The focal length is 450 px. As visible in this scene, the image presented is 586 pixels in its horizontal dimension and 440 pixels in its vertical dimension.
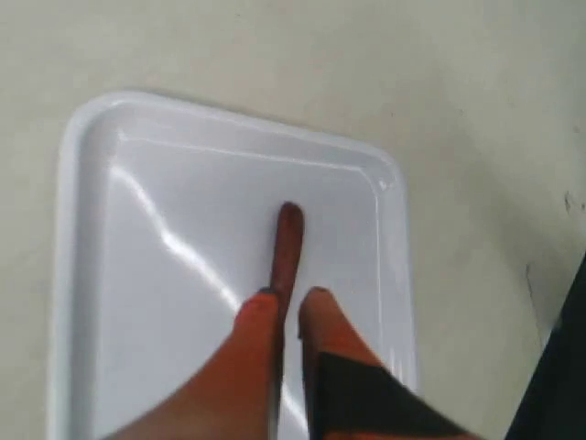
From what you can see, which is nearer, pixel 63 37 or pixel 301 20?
pixel 63 37

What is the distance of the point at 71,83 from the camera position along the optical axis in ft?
0.642

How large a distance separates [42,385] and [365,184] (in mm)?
196

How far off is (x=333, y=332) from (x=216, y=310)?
0.438 feet

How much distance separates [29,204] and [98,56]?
72 mm

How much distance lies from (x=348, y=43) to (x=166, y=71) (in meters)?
0.128

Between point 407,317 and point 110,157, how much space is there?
193mm

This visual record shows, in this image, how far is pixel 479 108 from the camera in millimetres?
365

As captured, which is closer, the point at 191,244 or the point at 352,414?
the point at 352,414

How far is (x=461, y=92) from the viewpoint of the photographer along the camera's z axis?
0.354m

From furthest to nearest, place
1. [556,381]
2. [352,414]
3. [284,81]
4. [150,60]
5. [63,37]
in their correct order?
[556,381] > [284,81] > [150,60] > [63,37] > [352,414]

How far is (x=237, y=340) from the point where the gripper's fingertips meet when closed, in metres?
0.034

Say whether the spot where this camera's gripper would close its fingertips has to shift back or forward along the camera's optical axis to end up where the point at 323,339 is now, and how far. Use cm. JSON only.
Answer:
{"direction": "back", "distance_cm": 2.9}

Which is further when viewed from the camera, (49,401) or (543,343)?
(543,343)

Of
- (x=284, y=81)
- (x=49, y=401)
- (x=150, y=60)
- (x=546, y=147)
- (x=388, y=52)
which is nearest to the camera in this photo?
(x=49, y=401)

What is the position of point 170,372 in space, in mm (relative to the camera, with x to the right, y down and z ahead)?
(-53, 76, 201)

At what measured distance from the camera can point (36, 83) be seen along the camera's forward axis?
0.188m

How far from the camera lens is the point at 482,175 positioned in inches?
13.94

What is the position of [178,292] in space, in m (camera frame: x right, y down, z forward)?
(-0.052, 0.043, 0.206)

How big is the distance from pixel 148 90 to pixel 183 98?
0.055 ft

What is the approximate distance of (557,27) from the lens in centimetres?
46.3

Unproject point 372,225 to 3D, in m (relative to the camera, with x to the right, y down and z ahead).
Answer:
(0.050, 0.016, 0.281)

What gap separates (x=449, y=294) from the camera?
31.3 cm

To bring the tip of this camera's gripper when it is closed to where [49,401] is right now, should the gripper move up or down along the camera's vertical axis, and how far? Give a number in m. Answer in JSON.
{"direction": "down", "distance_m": 0.044}

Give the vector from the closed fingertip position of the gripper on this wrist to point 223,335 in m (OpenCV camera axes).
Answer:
(-0.034, 0.033, 0.096)

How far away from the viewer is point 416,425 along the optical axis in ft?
0.204

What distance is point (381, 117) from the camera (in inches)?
11.84
